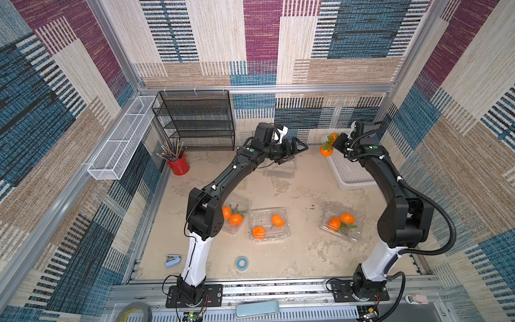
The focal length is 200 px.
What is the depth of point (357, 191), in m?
1.030
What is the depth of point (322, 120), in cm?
114.7
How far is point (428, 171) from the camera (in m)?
0.803
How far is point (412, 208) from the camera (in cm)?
51.3
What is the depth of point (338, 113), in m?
1.110
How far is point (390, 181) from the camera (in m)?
0.543
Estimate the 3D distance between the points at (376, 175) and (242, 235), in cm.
58.4
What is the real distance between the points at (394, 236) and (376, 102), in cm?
79.6
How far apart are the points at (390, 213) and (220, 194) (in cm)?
43.5
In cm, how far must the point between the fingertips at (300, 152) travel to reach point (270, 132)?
19.4
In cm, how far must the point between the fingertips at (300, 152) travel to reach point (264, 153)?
20.3
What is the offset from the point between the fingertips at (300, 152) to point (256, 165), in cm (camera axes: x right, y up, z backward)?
-17.9, -5.7, 15.3
